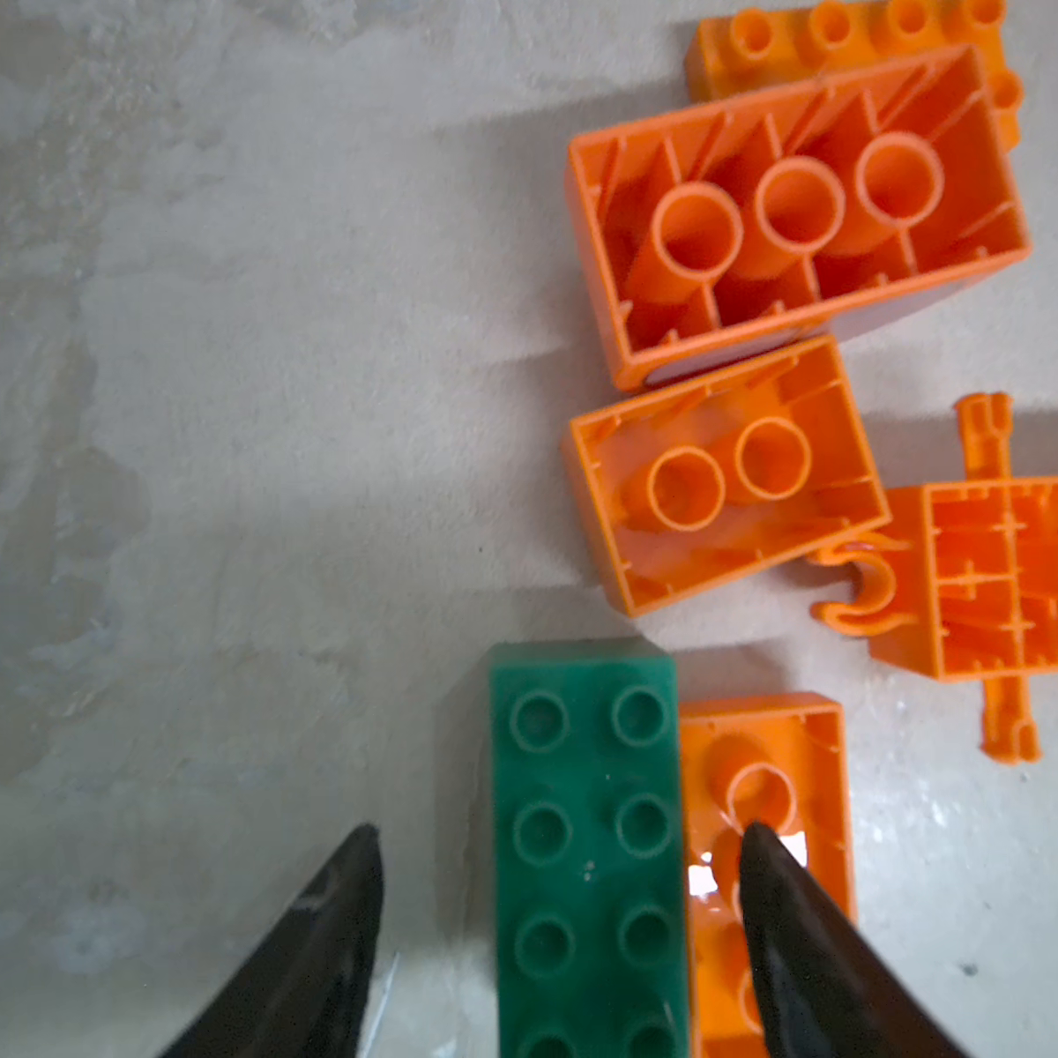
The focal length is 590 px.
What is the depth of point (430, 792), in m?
0.113
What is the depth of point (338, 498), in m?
0.114
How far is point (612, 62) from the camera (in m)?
0.123
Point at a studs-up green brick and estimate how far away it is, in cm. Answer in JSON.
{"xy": [588, 835], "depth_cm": 9.4}
